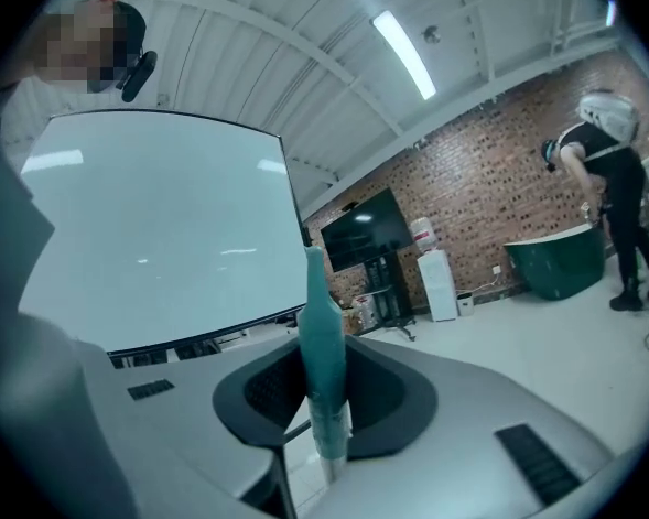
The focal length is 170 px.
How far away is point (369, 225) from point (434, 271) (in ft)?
3.149

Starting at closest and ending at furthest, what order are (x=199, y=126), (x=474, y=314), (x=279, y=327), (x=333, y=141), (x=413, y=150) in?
(x=199, y=126)
(x=474, y=314)
(x=413, y=150)
(x=333, y=141)
(x=279, y=327)

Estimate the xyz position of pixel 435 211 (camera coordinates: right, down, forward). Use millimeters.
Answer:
(1512, -648, 1944)

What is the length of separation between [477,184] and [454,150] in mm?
562

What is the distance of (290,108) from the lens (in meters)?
1.523

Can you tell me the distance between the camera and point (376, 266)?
2.208m

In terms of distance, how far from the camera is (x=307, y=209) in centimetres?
380.0

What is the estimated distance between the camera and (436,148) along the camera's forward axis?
175.8cm

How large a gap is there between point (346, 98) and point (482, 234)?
2.376 m

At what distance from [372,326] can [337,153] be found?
112.27 inches

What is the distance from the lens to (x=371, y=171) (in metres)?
2.540

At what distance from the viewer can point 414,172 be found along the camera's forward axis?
205.2 centimetres

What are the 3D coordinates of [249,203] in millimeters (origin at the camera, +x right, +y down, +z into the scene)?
(-282, -209, 575)

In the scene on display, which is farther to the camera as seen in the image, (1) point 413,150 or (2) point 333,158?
(2) point 333,158

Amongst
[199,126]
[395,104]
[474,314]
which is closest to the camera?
[199,126]

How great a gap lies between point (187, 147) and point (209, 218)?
1.064 ft

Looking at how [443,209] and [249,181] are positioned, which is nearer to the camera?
[249,181]

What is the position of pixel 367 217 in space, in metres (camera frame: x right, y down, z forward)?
(0.525, -0.511, 1.953)

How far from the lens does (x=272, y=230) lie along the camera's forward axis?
0.613m

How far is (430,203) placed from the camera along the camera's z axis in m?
1.982

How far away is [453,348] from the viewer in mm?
1111

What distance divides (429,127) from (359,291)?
114.40 inches

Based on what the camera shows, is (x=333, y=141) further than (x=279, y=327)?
No
